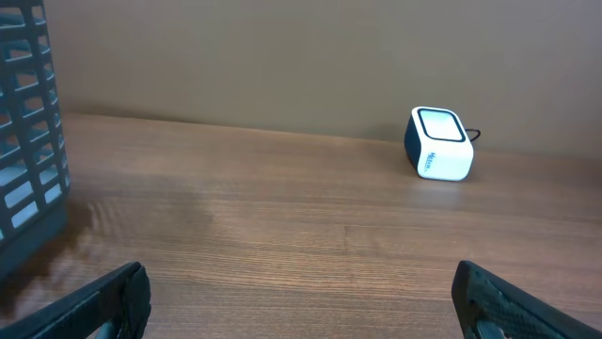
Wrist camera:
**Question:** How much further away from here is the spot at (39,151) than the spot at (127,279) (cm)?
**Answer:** 19.5 centimeters.

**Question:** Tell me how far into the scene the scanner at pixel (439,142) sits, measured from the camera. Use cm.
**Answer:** 49.6 centimeters.

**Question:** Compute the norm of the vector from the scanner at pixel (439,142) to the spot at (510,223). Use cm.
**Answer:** 15.5 centimeters.

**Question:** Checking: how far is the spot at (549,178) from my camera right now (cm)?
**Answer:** 56.4 centimeters.

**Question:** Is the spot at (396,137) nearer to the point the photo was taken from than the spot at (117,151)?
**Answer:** Nope.

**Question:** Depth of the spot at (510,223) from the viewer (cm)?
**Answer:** 42.7 centimeters.

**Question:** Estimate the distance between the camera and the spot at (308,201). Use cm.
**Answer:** 42.4 centimeters.

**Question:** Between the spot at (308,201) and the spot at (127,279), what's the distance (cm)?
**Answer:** 34.4 centimeters.

